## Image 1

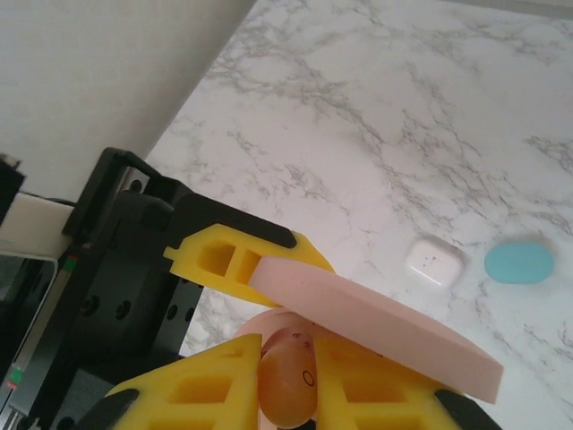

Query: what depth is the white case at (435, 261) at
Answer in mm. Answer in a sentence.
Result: I'd estimate 390 mm.
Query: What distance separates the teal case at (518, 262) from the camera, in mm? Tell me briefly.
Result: 355 mm, roughly.
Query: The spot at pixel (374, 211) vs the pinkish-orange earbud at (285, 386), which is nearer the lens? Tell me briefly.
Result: Closer: the pinkish-orange earbud at (285, 386)
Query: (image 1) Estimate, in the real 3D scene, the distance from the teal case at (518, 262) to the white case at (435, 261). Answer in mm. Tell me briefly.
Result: Around 79 mm.
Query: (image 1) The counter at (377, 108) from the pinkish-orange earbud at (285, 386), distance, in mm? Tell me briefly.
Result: ~485 mm
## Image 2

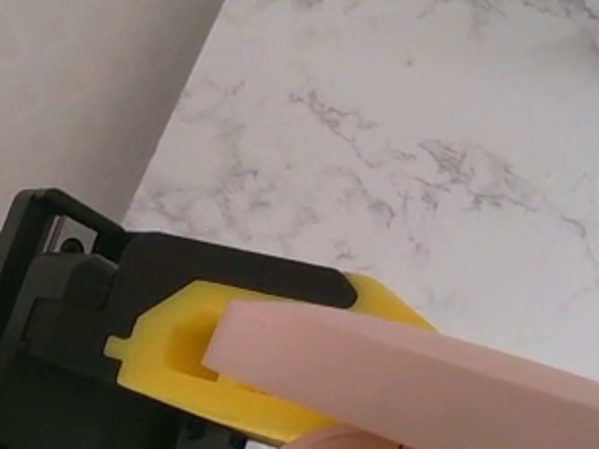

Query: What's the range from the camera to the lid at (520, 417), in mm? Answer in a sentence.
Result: The camera is 62 mm from the lid at (520, 417).
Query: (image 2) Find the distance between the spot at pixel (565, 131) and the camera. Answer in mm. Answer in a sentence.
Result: It's roughly 468 mm from the lens.
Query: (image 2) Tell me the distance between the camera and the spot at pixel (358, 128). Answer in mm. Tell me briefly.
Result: Approximately 572 mm.
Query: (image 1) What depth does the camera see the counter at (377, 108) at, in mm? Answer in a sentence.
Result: The counter at (377, 108) sits about 507 mm away.
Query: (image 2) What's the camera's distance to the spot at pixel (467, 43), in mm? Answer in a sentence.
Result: That's 530 mm.
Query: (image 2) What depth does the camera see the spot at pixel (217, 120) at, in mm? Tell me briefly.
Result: Maybe 680 mm.
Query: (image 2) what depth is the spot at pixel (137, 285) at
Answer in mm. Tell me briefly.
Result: 124 mm from the camera.
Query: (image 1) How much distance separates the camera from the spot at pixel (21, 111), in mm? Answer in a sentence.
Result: It's about 535 mm away.
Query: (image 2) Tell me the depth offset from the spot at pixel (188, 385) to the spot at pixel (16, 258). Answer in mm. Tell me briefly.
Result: Just about 27 mm.
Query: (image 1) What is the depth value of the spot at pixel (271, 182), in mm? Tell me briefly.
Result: Estimated at 539 mm.
